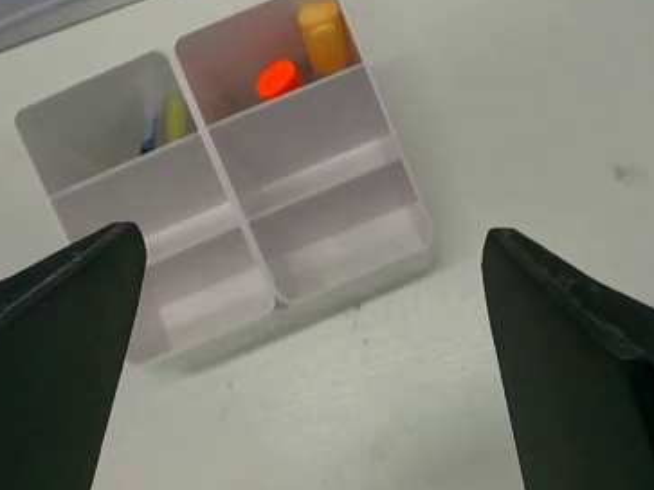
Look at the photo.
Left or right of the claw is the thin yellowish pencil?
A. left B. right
A.
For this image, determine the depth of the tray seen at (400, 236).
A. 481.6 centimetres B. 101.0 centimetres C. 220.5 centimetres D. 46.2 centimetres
D.
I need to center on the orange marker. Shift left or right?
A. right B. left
B.
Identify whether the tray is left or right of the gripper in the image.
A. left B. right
B.
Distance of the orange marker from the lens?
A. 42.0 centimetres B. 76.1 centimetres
A.
